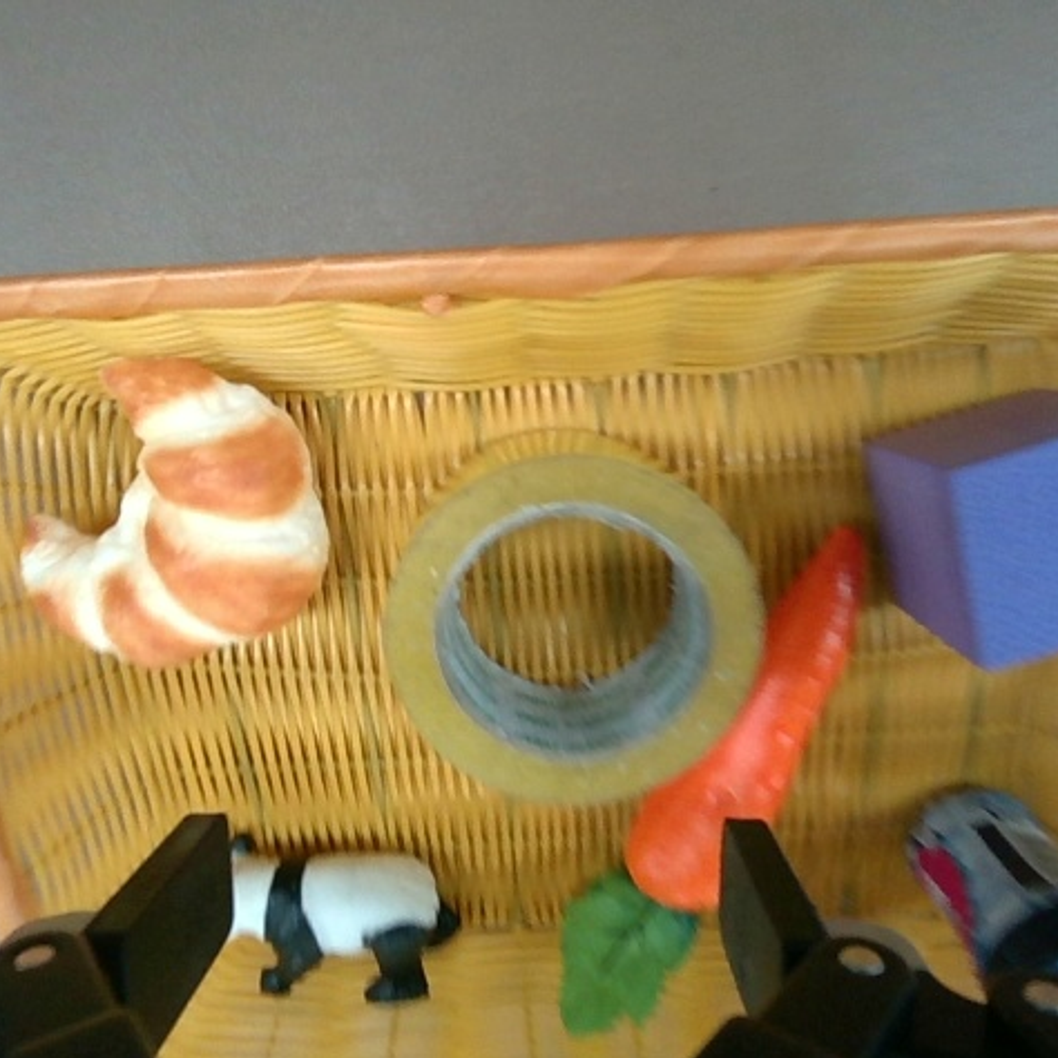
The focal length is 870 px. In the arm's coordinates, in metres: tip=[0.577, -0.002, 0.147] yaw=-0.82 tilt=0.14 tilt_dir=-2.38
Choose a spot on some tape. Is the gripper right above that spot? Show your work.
Tape: at (574, 617)
Going straight down, the gripper lands at: (499, 626)
Error right in the image ≈ 0.027 m
Error up in the image ≈ 0.003 m
Image right, in the arm's axes = (cos(yaw), sin(yaw)) = (cos(-0.82), sin(-0.82)) = (0.682, -0.731)
Image up, in the arm's axes = (-sin(yaw), cos(yaw)) = (0.731, 0.682)
Move = error right × image right + error up × image up = 0.027 × (0.682, -0.731) + 0.003 × (0.731, 0.682) = (0.021, -0.018) m
Target = tip + move = (0.577, -0.002) + (0.021, -0.018) = (0.598, -0.020) m
Length of the move = √(0.021² + (-0.018)²) = 0.028 m
Lined up (within 0.02 m)? 0.028 ≥ 0.02, so no
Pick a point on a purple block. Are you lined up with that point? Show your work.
Purple block: at (1030, 523)
Going straight down, the gripper lands at: (499, 626)
Error right in the image ≈ 0.147 m
Error up in the image ≈ 0.049 m
Image right, in the arm's axes = (cos(yaw), sin(yaw)) = (cos(-0.82), sin(-0.82)) = (0.682, -0.731)
Image up, in the arm's axes = (-sin(yaw), cos(yaw)) = (0.731, 0.682)
Move = error right × image right + error up × image up = 0.147 × (0.682, -0.731) + 0.049 × (0.731, 0.682) = (0.136, -0.074) m
Target = tip + move = (0.577, -0.002) + (0.136, -0.074) = (0.713, -0.076) m
Length of the move = √(0.136² + (-0.074)²) = 0.155 m
Lined up (within 0.02 m)? 0.155 ≥ 0.02, so no
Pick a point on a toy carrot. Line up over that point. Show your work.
Toy carrot: at (762, 728)
Going straight down, the gripper lands at: (499, 626)
Error right in the image ≈ 0.087 m
Error up in the image ≈ -0.027 m
Image right, in the arm's axes = (cos(yaw), sin(yaw)) = (cos(-0.82), sin(-0.82)) = (0.682, -0.731)
Image up, in the arm's axes = (-sin(yaw), cos(yaw)) = (0.731, 0.682)
Move = error right × image right + error up × image up = 0.087 × (0.682, -0.731) + (-0.027) × (0.731, 0.682) = (0.040, -0.082) m
Target = tip + move = (0.577, -0.002) + (0.040, -0.082) = (0.617, -0.084) m
Length of the move = √(0.040² + (-0.082)²) = 0.091 m
Already lined up (within 0.02 m)? 0.091 ≥ 0.02, so no
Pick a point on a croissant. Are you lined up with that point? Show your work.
Croissant: at (195, 543)
Going straight down, the gripper lands at: (499, 626)
Error right in the image ≈ -0.084 m
Error up in the image ≈ 0.043 m
Image right, in the arm's axes = (cos(yaw), sin(yaw)) = (cos(-0.82), sin(-0.82)) = (0.682, -0.731)
Image up, in the arm's axes = (-sin(yaw), cos(yaw)) = (0.731, 0.682)
Move = error right × image right + error up × image up = -0.084 × (0.682, -0.731) + 0.043 × (0.731, 0.682) = (-0.026, 0.091) m
Target = tip + move = (0.577, -0.002) + (-0.026, 0.091) = (0.551, 0.089) m
Length of the move = √((-0.026)² + 0.091²) = 0.095 m
Lined up (within 0.02 m)? 0.095 ≥ 0.02, so no
